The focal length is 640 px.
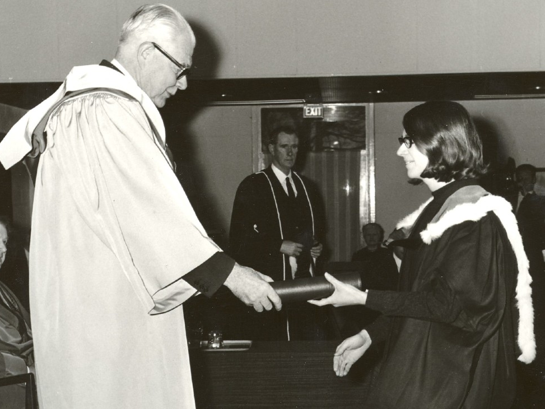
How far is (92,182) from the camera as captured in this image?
1521 millimetres

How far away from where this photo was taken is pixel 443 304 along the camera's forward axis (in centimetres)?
180

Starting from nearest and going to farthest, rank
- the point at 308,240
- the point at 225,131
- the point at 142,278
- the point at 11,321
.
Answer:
the point at 142,278
the point at 11,321
the point at 308,240
the point at 225,131

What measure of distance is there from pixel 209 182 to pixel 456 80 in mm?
3093

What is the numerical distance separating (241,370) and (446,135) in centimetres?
171

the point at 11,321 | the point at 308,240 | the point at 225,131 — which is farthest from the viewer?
the point at 225,131

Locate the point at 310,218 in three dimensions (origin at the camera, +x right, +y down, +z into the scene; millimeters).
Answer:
(290, 105, 4870)

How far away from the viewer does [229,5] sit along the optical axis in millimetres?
4947

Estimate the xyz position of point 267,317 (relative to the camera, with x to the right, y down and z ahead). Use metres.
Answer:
(-0.04, 0.87, 4.88)

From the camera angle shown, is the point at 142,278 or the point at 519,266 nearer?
the point at 142,278

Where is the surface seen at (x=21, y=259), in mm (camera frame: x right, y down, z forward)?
(-1821, 396, 4584)

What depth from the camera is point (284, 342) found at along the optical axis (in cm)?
344

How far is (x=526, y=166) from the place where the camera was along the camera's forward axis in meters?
6.55

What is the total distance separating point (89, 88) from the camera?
1.59 metres

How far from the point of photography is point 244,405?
3.15 meters

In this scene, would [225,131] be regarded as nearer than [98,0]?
No

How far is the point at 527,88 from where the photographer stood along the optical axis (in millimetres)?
6114

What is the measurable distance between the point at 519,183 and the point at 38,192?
19.3 ft

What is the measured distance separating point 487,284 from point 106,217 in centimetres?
107

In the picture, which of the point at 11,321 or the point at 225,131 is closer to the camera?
the point at 11,321

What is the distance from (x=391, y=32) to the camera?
487 cm

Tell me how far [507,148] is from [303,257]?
138 inches

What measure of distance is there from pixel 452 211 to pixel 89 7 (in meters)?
4.03
